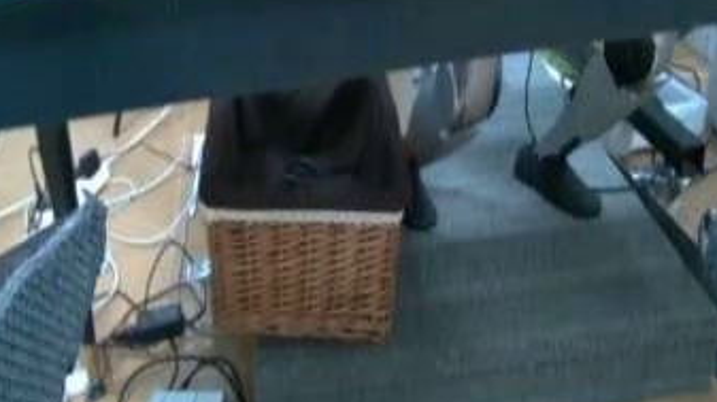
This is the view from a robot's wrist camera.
The wicker basket: how long? A rough figure will do. Answer: roughly 29 cm
depth from camera for the wicker basket
A rough figure will do. Answer: roughly 108 cm
